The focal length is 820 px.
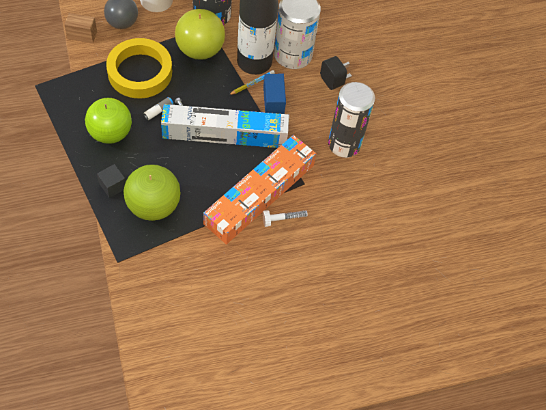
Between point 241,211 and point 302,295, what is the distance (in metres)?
0.151

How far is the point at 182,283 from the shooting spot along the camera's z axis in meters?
1.180

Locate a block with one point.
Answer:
[80, 28]

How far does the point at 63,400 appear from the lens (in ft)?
6.279

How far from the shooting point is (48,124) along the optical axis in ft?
7.484

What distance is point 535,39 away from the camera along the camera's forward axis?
57.18 inches

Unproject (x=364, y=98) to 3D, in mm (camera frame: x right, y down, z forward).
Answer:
(133, -155, 1196)

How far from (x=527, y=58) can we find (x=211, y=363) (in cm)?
77.3

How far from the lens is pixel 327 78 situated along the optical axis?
1355 mm

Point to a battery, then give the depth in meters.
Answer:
(157, 108), 1.305 meters

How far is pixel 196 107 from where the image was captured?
1274 millimetres

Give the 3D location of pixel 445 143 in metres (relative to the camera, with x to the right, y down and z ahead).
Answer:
(0.280, -0.100, 1.331)

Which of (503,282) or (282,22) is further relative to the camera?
(282,22)

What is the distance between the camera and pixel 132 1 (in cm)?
137.1

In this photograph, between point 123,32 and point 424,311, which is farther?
point 123,32

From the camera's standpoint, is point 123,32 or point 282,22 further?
point 123,32

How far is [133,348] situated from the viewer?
1128 mm

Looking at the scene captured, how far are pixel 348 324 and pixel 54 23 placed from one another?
165.9cm

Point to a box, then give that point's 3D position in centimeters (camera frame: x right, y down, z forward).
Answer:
[259,189], at (-2.1, -2.3, 121.8)

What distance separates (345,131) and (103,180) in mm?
369
